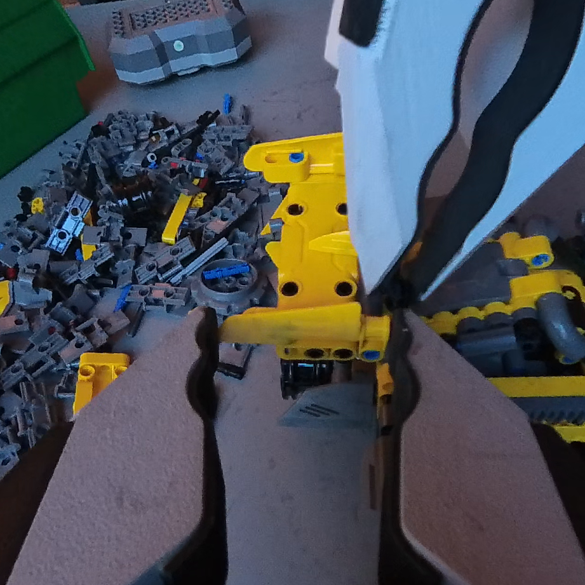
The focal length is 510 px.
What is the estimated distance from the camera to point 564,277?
187 millimetres

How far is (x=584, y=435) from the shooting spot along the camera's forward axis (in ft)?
0.55

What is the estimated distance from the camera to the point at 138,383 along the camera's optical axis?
0.330 feet

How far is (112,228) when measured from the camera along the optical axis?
12.16 inches

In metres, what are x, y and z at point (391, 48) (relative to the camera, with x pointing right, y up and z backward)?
(0.020, 0.046, -0.106)

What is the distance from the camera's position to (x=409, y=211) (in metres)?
0.13

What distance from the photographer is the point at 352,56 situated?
0.361 feet

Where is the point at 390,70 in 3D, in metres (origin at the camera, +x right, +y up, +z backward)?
(0.020, 0.042, -0.108)

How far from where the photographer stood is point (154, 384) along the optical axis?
100 mm

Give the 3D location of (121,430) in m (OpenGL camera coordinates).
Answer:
(-0.030, -0.025, -0.088)

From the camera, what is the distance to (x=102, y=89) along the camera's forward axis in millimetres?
438

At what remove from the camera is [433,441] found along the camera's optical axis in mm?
85
